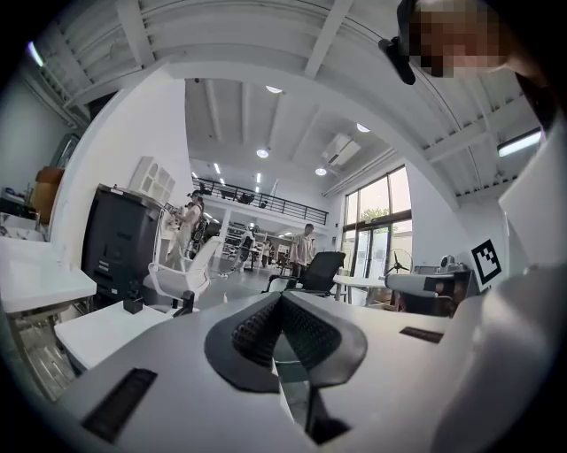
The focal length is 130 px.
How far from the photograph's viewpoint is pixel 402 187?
3492mm

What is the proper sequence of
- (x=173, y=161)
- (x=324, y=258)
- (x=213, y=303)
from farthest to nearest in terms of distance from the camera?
1. (x=173, y=161)
2. (x=213, y=303)
3. (x=324, y=258)

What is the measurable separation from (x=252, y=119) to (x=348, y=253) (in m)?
7.281

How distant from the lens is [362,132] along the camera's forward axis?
3.894 metres

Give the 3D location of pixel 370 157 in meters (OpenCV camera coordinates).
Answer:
(3.496, -2.698, 4.315)

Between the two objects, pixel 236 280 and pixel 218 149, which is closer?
pixel 236 280

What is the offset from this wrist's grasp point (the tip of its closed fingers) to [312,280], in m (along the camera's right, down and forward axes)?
(0.274, 0.435, 1.043)

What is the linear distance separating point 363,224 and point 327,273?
488.8 centimetres

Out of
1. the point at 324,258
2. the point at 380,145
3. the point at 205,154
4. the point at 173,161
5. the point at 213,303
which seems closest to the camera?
the point at 324,258

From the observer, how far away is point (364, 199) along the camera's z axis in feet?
17.170

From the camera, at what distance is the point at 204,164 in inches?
259.64

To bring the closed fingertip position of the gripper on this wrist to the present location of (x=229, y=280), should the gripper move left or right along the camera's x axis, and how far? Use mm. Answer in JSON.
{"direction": "left", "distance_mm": 1202}

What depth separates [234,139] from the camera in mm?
5831

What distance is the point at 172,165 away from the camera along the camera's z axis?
2298 mm

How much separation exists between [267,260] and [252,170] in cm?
471.4

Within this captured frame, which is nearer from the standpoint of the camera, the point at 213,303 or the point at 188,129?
the point at 213,303

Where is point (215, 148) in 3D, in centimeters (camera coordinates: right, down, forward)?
(-343.7, -412.9, 600.5)

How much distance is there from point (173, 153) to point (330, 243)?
21.963ft

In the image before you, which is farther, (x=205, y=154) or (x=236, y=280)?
(x=205, y=154)

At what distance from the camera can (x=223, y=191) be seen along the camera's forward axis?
6304 millimetres

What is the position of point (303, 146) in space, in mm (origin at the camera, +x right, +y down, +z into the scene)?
(1026, -3742, 5618)

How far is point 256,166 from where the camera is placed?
6.640 metres

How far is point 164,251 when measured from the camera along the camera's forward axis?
2246 millimetres

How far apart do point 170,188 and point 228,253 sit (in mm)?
4146

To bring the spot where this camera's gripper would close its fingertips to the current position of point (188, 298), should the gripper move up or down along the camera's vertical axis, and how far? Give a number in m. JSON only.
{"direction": "down", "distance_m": 0.193}

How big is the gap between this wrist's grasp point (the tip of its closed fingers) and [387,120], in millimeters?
1799

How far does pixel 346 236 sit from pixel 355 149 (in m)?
3.794
